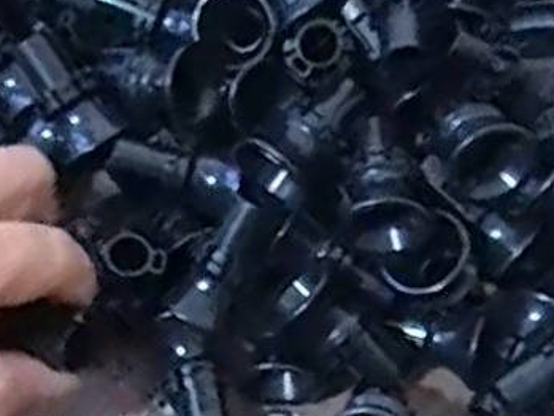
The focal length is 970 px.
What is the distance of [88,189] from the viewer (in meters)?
0.388

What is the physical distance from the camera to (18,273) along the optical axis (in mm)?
268

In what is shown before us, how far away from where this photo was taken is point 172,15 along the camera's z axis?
1.218 feet

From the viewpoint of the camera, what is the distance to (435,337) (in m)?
0.330

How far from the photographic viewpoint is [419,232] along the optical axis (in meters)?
0.331

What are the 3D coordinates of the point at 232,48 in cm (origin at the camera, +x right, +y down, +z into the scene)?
(-1.7, -6.1, 37.5)

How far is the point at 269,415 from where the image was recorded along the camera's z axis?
0.344 metres

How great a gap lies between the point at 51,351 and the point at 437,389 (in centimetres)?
14.1

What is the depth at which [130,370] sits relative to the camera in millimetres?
347

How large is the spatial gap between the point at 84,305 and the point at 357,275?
0.314 feet

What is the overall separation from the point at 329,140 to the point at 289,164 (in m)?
0.016

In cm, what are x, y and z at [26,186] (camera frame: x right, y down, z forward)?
(-7.2, -0.6, 28.3)

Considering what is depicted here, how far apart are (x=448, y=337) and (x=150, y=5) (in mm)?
167

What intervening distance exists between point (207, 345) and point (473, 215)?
4.00 inches

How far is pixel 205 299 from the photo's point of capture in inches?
13.15

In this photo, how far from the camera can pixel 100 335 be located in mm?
343

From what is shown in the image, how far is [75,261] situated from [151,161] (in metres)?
0.065

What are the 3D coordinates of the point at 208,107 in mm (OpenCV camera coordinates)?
(-25, -37, 363)
